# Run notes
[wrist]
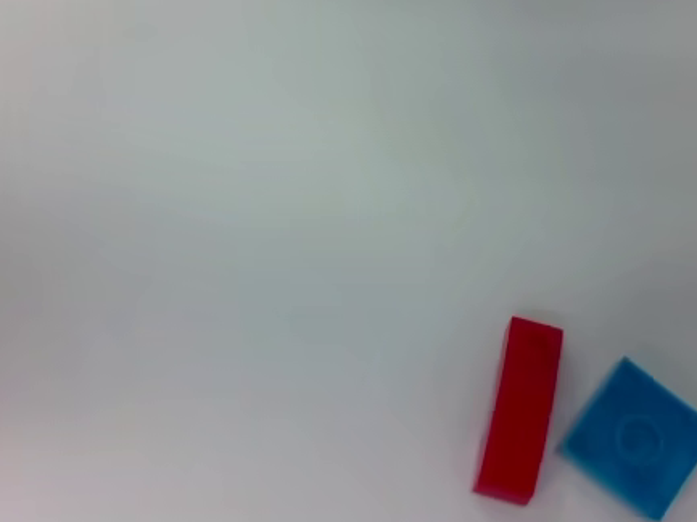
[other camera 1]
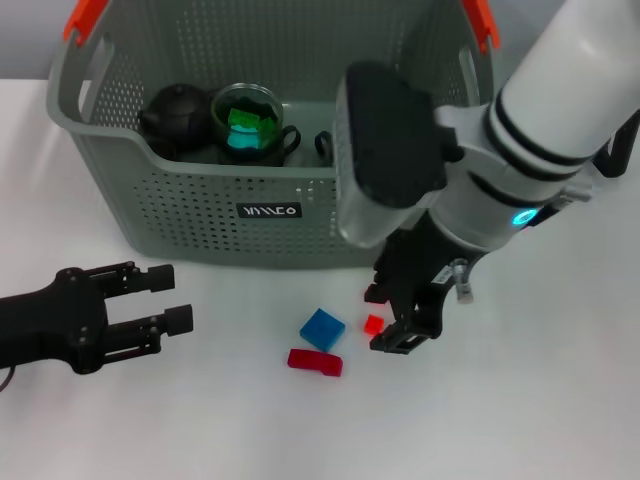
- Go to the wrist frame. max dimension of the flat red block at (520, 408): 5.1 cm.
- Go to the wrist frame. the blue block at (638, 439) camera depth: 27.7 cm.
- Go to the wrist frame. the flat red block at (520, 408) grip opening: 1.6 cm.
